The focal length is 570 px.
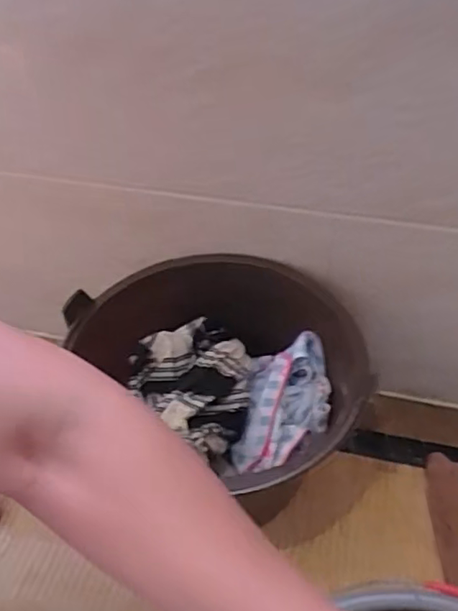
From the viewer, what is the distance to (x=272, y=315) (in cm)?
63.1

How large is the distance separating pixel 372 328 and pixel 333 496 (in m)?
0.180

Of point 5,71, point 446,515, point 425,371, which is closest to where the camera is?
point 5,71

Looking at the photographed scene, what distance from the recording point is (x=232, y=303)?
62.8 cm

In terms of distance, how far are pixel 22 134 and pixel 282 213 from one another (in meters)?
0.267

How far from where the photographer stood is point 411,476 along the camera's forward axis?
1.952 ft

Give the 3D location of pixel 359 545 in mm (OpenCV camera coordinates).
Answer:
(126, 231, 553)

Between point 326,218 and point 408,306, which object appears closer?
point 326,218

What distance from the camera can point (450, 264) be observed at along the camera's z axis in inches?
21.29

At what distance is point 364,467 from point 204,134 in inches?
14.86

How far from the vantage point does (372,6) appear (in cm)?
45.9

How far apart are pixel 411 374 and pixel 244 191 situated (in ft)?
0.973

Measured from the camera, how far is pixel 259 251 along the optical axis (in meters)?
0.572

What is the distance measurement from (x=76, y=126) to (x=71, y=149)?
0.104 ft

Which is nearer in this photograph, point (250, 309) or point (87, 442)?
point (87, 442)

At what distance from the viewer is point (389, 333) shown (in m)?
0.624

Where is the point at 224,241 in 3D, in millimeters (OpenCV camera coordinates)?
(-4, -63, 568)

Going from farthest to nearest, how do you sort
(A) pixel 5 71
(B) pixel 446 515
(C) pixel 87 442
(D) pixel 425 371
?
(D) pixel 425 371 > (B) pixel 446 515 > (A) pixel 5 71 > (C) pixel 87 442

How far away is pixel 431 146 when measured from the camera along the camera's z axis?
47.0cm

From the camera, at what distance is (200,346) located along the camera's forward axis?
547 millimetres

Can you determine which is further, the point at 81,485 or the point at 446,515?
the point at 446,515

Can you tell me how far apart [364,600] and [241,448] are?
0.167 metres

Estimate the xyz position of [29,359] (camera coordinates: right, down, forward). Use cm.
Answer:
(-9.1, 2.5, 26.2)
